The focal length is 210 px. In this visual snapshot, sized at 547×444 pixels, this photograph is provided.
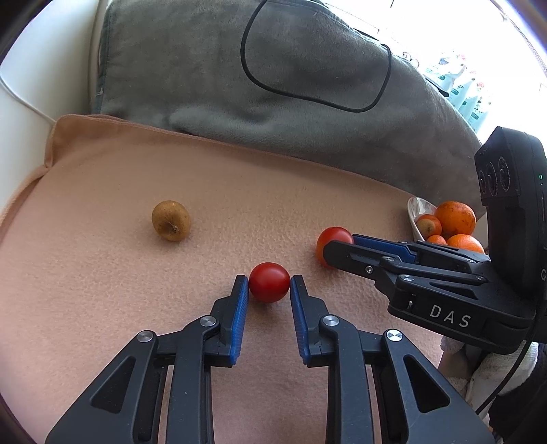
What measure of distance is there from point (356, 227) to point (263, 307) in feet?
0.444

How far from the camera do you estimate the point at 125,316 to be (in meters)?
0.093

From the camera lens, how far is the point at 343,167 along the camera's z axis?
249 millimetres

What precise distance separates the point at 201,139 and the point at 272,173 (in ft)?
0.296

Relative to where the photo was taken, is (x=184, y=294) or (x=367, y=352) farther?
(x=184, y=294)

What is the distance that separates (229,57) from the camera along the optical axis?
0.155 m

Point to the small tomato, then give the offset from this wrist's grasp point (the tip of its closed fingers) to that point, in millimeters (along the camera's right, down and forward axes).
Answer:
(269, 282), offset (0, -3, -13)

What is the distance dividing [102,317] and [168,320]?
43 millimetres

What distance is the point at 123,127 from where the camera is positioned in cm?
17.4

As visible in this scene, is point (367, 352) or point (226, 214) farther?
point (226, 214)

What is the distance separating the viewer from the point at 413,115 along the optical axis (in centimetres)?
18.4

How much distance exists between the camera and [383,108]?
18.9 centimetres

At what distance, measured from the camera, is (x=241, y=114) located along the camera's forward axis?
20.4 centimetres

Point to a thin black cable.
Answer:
[342,108]

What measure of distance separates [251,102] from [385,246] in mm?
190

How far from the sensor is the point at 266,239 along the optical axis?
0.540 ft

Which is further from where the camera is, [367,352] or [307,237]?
[307,237]

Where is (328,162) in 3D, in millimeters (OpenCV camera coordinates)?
(72, -79, 243)

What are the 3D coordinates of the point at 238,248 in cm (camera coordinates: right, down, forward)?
(-2.2, 1.6, 15.1)
